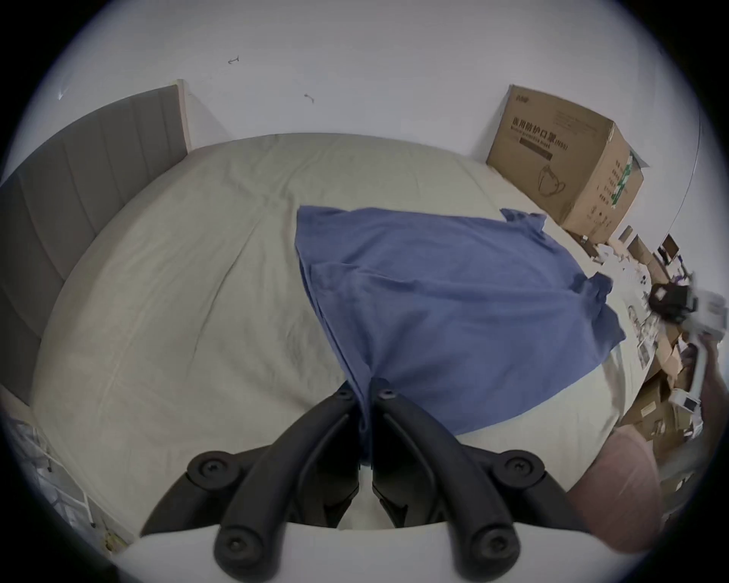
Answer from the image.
The spot at (214, 238): less than 65 cm from camera?
=> yes
camera to the spot at (316, 211) distance pls
Report lengths in cm.
=> Looks like 31.8 cm.
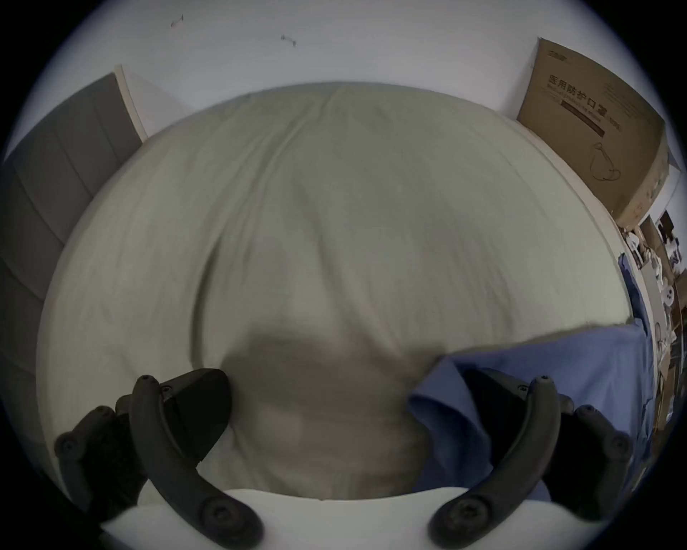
The spot at (504, 174): less than 6.4 cm from camera?
=> no
camera to the spot at (281, 145) distance pls
Report lengths in cm.
=> Looks like 13.6 cm.
